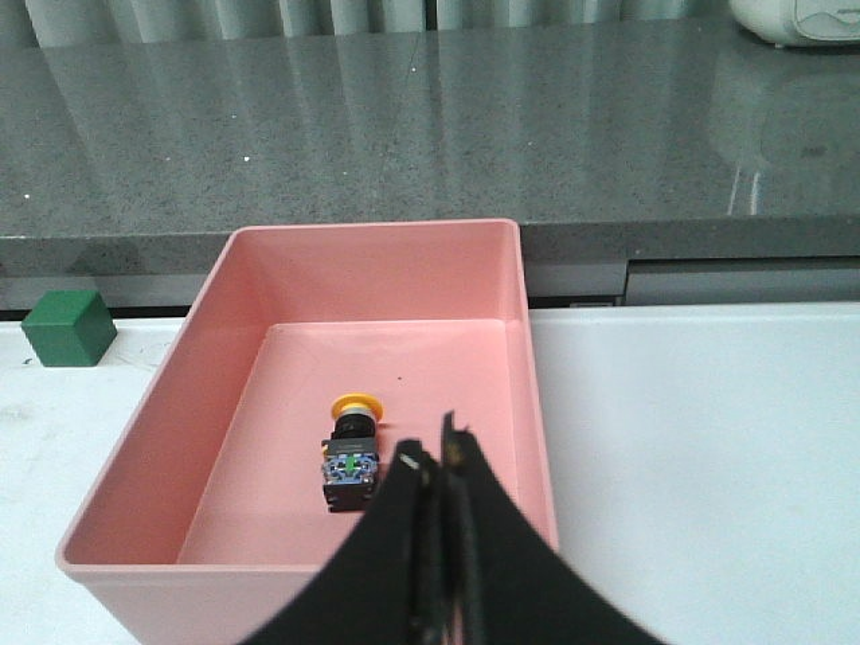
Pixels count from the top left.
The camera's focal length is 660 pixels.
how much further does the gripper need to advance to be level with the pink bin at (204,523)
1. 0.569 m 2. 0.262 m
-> 2.
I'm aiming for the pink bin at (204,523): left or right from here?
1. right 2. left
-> 2.
